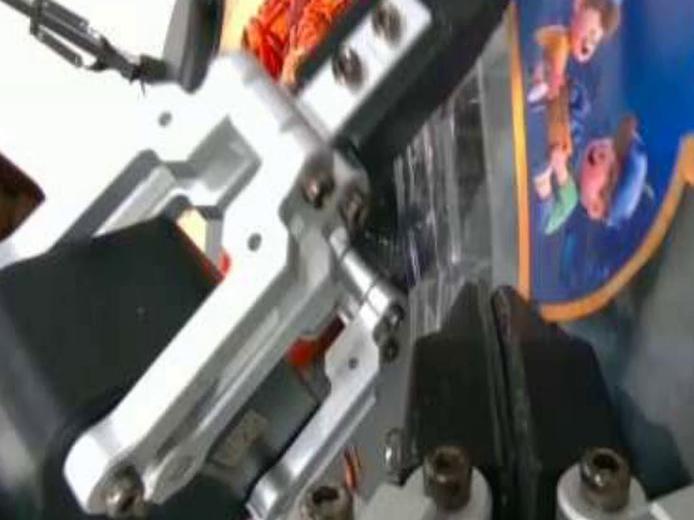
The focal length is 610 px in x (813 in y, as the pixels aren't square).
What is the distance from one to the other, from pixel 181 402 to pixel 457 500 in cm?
4.5

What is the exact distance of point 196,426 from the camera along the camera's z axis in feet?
0.343

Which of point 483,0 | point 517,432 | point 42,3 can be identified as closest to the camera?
point 517,432

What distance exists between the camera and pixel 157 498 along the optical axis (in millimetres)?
103

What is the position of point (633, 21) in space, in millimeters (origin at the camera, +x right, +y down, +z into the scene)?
(66, -41, 134)

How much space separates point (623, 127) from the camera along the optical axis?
0.440 ft

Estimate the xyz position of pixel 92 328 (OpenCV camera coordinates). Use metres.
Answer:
(-0.041, 0.009, 0.106)

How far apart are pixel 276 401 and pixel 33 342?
5.7 cm

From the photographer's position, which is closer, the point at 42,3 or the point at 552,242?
the point at 552,242

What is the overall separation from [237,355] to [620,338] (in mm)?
82

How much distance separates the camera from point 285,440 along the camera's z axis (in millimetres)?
153

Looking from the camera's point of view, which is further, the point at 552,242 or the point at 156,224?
the point at 552,242

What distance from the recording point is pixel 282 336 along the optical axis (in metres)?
0.113

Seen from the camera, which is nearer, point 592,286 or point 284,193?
point 284,193

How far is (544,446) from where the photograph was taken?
0.294ft

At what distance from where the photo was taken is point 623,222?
0.131m

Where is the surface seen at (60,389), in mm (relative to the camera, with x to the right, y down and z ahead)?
(-42, 15, 98)

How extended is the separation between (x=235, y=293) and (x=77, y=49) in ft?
1.856

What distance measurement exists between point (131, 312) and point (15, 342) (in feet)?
0.055

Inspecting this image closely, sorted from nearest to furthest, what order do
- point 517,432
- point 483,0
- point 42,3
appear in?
1. point 517,432
2. point 483,0
3. point 42,3

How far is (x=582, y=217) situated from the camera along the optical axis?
14.1 centimetres

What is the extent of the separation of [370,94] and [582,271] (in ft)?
0.192

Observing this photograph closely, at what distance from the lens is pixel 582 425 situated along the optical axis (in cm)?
9.4
